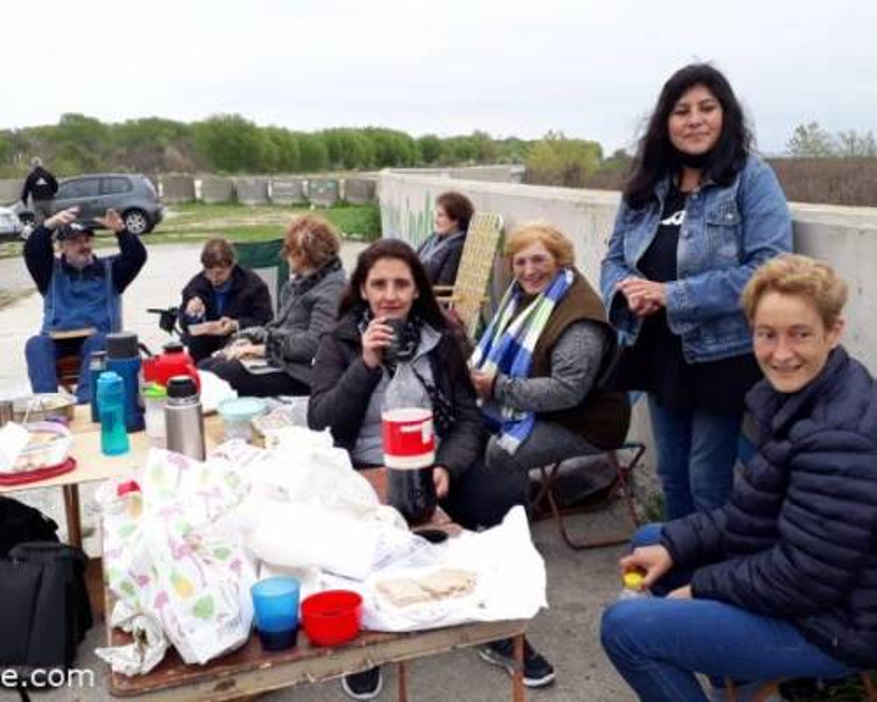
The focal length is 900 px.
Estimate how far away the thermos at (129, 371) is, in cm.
309.4
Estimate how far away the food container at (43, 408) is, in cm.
324.2
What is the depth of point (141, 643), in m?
1.562
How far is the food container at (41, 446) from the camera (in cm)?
279.7
